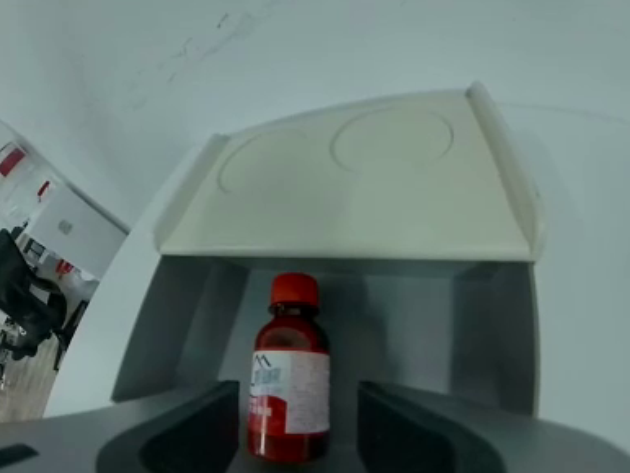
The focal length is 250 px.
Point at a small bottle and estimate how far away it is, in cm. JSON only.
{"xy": [288, 421], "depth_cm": 10.7}
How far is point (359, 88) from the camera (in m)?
0.264
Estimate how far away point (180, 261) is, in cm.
19.9
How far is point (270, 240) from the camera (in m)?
0.138
